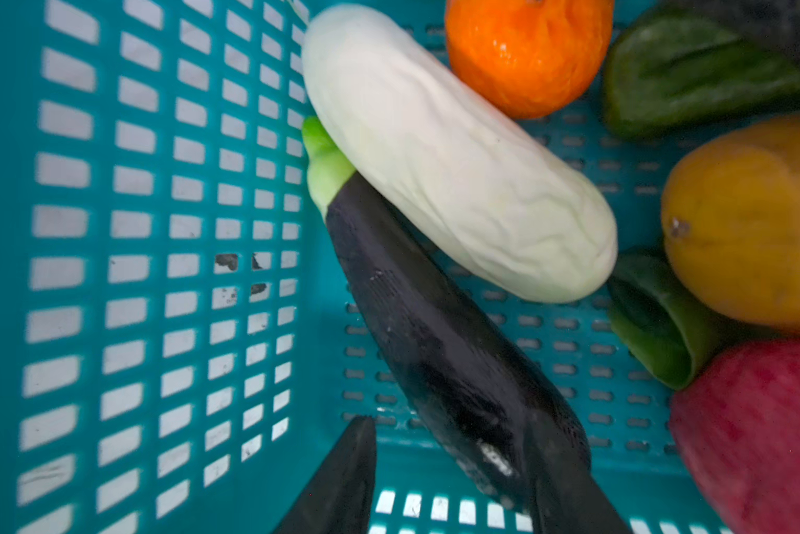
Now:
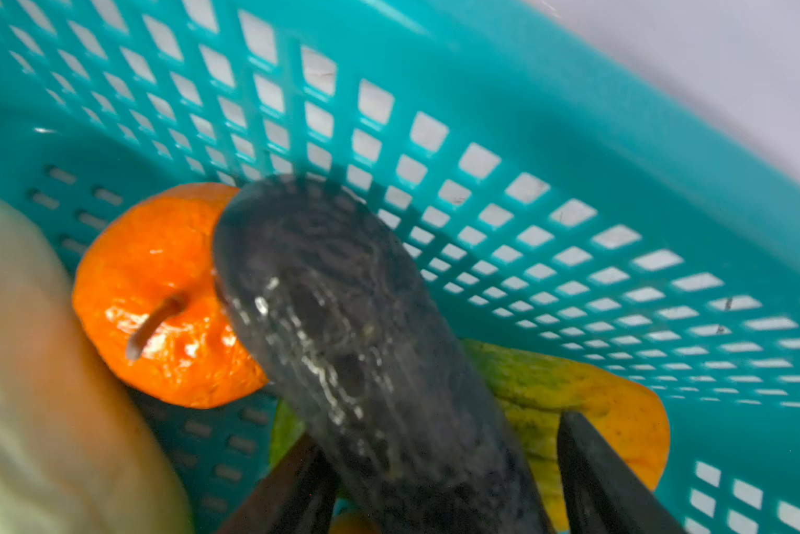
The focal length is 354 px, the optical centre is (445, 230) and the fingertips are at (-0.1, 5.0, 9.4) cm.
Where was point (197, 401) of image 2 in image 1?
[563, 85]
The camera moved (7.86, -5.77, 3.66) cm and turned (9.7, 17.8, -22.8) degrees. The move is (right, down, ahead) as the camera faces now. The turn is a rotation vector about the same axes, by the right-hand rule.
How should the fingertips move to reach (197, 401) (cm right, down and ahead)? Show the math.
In image 1: (563, 85)
Lens distortion: small
Without the rotation = (563, 85) rotated by (-9.7, -17.8, 22.8) degrees = (479, 187)
Parallax in x = 479 - 197 = 282 px
Pixels from centre = 479 - 445 = 34 px
Depth = (focal length × move right - pixels from centre × move ahead) / parallax = (354 × 7.86 - 34 × 3.66) / 282 = (2782.44 - 124.44) / 282 = 2658 / 282 = 9.4 cm
Right of the camera ≈ -6.6 cm
Down from the camera ≈ 4.3 cm
From the fingertips = (right, down, depth) - fingertips = (-6.6, 4.3, 9.4) - (-0.1, 5.0, 9.4) = (-6.5, -0.7, 0.0) cm
Between the fingers? no
